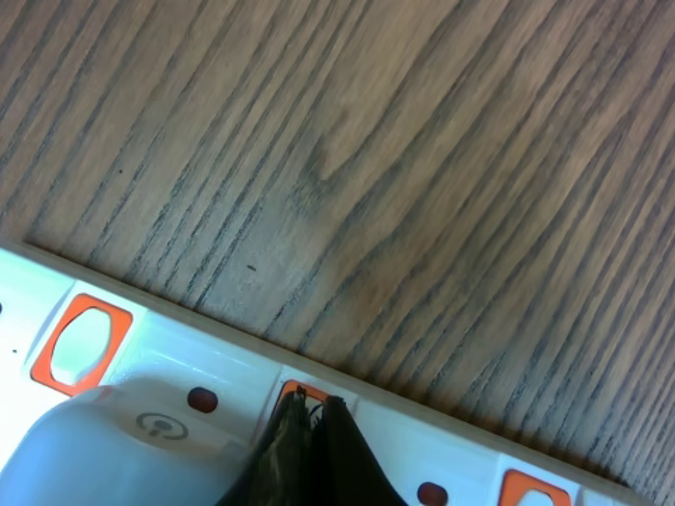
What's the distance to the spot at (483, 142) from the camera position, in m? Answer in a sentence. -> The camera is separated from the spot at (483, 142) by 0.130 metres.
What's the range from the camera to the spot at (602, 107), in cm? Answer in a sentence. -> The distance from the camera to the spot at (602, 107) is 13.1 centimetres.
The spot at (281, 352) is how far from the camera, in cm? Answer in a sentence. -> The distance from the camera to the spot at (281, 352) is 12.2 centimetres.
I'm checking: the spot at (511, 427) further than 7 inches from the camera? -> no
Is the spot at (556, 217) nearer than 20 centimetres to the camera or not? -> yes
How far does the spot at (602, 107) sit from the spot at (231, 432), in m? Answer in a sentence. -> Measured point to point, the spot at (231, 432) and the spot at (602, 107) are 0.132 metres apart.
